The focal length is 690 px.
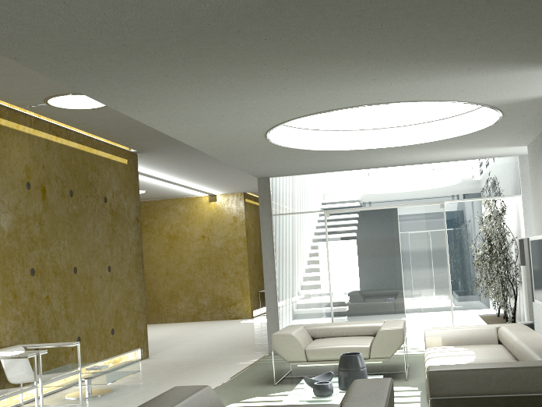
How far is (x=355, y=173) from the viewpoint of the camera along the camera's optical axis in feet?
34.1

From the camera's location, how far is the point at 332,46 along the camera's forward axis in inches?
174

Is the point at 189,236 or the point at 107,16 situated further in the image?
the point at 189,236

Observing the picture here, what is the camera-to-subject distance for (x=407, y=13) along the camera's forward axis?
12.8ft

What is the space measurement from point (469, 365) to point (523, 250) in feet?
14.1

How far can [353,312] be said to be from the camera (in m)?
10.2

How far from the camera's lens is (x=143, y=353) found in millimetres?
10926

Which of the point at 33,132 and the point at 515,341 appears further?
the point at 33,132

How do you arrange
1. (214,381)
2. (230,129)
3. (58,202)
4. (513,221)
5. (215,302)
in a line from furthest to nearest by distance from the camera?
(215,302), (513,221), (58,202), (214,381), (230,129)

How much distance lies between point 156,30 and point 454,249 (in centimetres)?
1310

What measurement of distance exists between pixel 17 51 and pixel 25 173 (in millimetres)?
4177

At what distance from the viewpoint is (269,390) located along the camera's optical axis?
292 inches

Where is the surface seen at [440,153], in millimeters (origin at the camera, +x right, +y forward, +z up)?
(2310, 9351, 675)

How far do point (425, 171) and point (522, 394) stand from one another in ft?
20.0

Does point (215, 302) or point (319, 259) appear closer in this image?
point (319, 259)

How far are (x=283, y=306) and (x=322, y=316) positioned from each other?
616 millimetres

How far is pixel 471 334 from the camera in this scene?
6.84 metres

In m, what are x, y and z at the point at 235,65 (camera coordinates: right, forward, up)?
(-0.24, 4.72, 0.93)

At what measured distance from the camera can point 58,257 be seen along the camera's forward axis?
28.4 ft

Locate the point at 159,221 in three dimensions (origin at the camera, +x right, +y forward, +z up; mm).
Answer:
(-2971, 18570, -473)

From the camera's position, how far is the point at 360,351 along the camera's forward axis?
746cm

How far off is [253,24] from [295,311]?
23.1 feet

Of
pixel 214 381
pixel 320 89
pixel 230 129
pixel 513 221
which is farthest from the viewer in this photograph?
pixel 513 221
